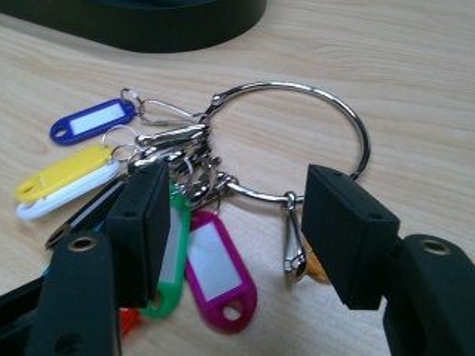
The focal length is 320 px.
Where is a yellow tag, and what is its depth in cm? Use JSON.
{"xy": [77, 165], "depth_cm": 15.0}
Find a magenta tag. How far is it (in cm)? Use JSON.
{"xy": [218, 278], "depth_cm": 12.0}
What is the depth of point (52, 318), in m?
0.049
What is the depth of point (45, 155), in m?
0.166
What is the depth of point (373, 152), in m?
0.161
